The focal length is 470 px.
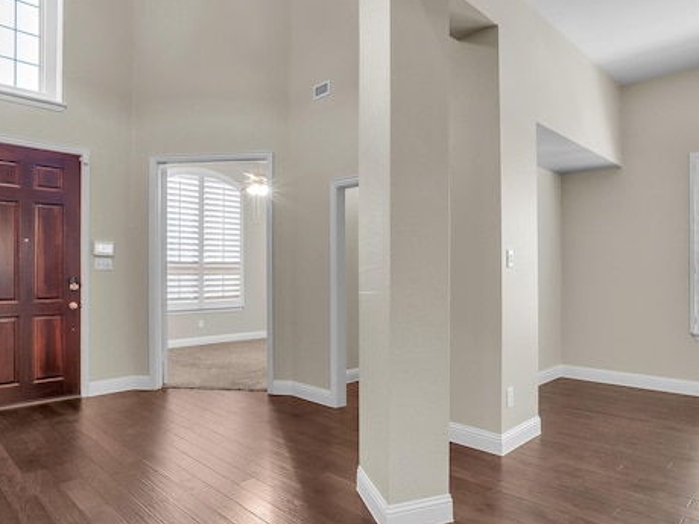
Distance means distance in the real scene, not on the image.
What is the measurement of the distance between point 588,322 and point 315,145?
3.72 m

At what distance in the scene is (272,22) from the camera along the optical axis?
493 cm

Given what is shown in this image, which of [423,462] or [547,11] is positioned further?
[547,11]

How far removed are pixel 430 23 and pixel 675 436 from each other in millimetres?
3479

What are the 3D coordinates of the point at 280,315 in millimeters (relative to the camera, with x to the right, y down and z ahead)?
(-693, 545, 4815)

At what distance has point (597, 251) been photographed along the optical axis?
534 cm

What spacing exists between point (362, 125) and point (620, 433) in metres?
3.08

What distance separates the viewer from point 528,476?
280 centimetres

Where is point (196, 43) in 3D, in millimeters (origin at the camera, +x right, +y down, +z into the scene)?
(-1596, -2300, 5074)

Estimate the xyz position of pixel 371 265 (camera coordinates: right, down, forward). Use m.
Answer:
(0.12, 0.02, 2.47)

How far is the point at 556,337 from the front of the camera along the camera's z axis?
18.1 feet

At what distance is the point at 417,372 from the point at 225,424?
2.20m

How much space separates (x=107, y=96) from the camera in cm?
498

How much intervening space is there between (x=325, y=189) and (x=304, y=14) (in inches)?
70.5

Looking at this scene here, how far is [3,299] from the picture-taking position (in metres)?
4.41

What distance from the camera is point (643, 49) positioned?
4285 mm

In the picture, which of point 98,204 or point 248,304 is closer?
point 98,204

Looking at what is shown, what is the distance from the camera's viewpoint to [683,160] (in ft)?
15.6

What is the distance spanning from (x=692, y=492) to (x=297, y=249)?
364 cm

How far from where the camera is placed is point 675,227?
4.77 meters

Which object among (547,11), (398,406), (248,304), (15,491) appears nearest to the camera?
(398,406)

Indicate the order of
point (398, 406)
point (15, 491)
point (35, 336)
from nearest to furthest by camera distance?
point (398, 406) < point (15, 491) < point (35, 336)

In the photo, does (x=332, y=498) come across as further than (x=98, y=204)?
No
